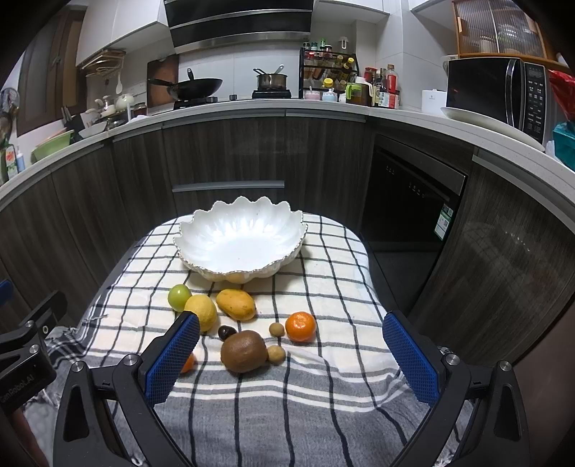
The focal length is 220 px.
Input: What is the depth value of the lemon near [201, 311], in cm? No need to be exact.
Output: 30cm.
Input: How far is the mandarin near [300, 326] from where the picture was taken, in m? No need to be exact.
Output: 0.30m.
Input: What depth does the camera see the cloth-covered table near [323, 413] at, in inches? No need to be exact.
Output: 9in.
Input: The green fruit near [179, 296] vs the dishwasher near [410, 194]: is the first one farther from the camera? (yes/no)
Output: No.
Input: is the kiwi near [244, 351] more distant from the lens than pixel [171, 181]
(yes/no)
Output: No.
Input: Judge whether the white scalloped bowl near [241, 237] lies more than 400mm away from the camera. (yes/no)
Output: Yes.
